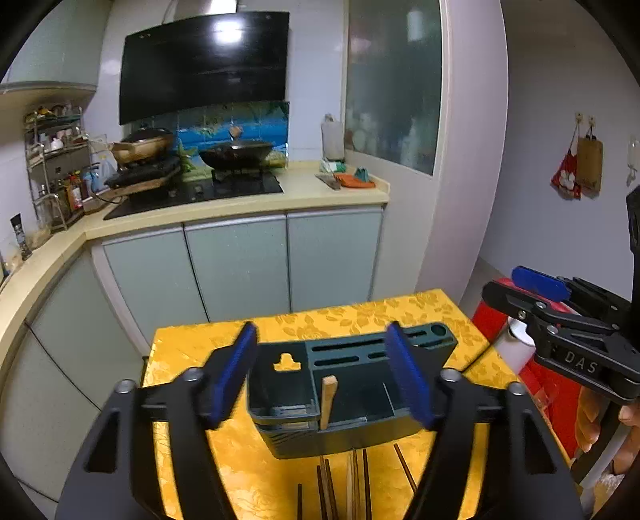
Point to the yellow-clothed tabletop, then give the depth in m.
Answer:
(400, 312), 0.498 m

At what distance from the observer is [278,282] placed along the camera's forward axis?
0.973 m

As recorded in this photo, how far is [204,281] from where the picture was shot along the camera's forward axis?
2.849 ft

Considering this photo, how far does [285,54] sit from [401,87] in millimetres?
602

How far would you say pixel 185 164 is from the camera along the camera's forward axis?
1.090 meters

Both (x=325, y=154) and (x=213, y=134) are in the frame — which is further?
(x=325, y=154)

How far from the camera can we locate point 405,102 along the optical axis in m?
0.686

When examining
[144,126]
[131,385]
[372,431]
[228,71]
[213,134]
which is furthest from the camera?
[213,134]

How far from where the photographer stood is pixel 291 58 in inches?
37.31

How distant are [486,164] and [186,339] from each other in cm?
96.7

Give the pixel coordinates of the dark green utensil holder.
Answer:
[340,384]

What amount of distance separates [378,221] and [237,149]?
0.609m

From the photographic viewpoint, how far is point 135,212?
718mm

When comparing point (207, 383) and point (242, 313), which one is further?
point (242, 313)

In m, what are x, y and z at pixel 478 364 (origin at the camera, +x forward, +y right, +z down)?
(0.367, 0.300, 0.186)

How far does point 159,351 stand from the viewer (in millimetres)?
372

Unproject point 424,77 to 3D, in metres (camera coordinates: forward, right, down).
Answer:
(0.548, 0.327, -0.587)

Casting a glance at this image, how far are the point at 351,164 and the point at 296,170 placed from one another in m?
0.294

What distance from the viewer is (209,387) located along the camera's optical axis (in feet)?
0.219
